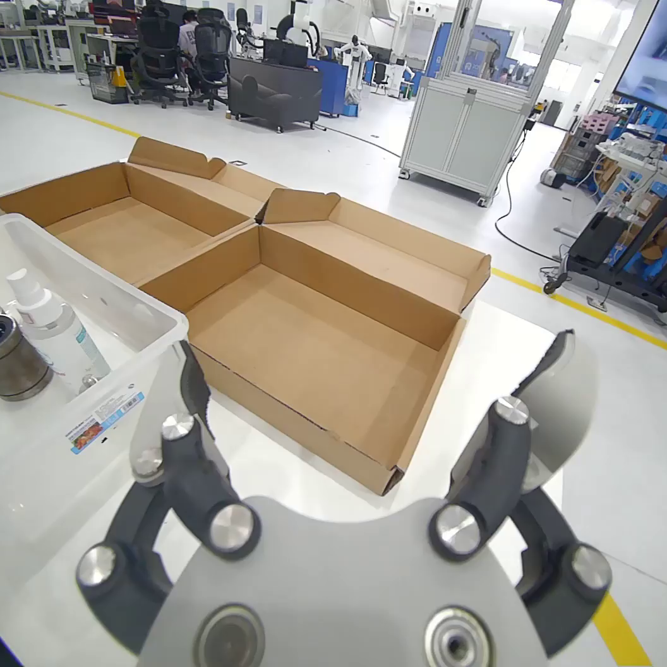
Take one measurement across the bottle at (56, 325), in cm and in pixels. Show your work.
Physical span ≈ 4.2 cm
Edges: (33, 344), (74, 311)
Span in the image = √((74 - 33)² + (344 - 311)²) = 53 px
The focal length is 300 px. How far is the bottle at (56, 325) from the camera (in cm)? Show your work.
Depth = focal length · physical span / span in the image = 300 · 4.2 / 53 = 23.8 cm
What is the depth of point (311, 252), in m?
0.437
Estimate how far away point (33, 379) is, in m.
0.278
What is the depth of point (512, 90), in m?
2.039
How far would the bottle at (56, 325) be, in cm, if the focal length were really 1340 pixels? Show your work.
Depth = focal length · physical span / span in the image = 1340 · 4.2 / 53 = 106.2 cm
